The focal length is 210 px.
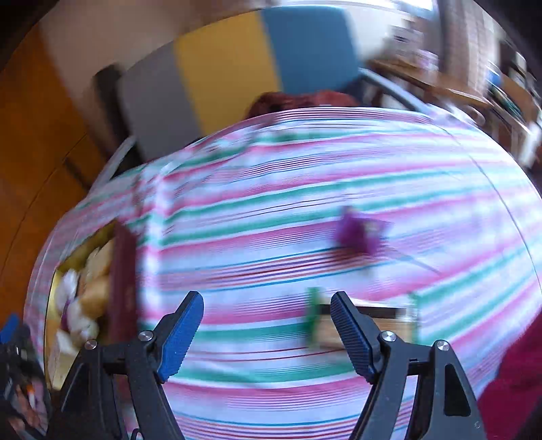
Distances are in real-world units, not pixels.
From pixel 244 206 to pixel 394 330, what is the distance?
241mm

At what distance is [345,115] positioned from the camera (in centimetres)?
36.1

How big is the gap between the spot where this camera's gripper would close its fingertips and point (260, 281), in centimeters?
9.7

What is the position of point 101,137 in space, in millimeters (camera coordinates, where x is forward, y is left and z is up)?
(1007, 1181, 708)

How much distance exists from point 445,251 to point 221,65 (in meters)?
0.927

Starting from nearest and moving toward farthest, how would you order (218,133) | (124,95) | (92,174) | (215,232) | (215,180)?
(215,232), (215,180), (218,133), (124,95), (92,174)

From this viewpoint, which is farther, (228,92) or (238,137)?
(228,92)

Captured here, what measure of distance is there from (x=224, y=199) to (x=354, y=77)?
0.821m

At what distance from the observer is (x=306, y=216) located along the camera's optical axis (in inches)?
10.32

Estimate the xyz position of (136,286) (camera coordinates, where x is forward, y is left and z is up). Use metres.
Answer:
(0.242, 0.180, -0.069)

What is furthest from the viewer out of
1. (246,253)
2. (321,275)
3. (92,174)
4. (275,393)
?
(92,174)

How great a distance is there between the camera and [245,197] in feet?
0.995

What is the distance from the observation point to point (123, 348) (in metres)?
0.062

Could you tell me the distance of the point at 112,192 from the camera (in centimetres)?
44.8

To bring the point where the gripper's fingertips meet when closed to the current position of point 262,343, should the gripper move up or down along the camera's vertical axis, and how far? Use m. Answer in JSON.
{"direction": "down", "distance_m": 0.069}

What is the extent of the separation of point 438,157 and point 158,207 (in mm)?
522

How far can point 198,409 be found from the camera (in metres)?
0.150

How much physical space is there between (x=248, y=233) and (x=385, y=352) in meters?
0.221

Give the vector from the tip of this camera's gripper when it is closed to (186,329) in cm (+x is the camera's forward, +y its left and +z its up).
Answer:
(-4.2, 3.9, -0.8)

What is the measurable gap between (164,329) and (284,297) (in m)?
0.150

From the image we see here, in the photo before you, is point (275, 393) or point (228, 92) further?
point (228, 92)

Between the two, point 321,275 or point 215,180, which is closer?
point 321,275

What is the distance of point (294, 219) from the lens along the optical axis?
0.264 metres

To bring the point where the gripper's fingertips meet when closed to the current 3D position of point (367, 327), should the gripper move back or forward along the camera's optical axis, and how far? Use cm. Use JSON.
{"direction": "back", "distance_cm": 5.2}

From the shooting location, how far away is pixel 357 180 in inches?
10.97

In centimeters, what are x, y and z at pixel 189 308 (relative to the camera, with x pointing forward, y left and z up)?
(9.5, 3.8, -3.6)

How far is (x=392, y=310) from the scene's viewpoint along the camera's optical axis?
0.495ft
